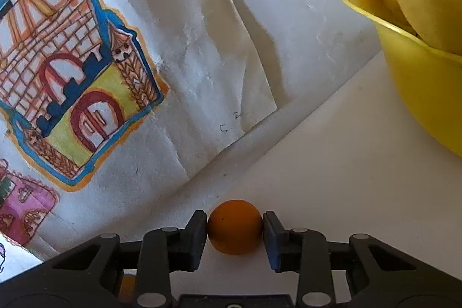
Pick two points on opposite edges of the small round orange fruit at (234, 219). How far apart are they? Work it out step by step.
Physical size ≈ 2.9 cm
Endpoints: (234, 199), (234, 254)
Size in pixels = 254 - 199 = 55 px
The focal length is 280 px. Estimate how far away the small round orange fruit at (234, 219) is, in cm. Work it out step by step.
Distance = focal length * physical size / size in pixels = 280 * 2.9 / 55 = 14.8 cm
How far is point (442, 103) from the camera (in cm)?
10.3
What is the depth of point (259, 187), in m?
0.19
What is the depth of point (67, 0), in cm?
9.5
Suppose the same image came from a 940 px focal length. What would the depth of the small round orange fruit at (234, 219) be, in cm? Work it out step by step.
Distance = focal length * physical size / size in pixels = 940 * 2.9 / 55 = 49.6 cm
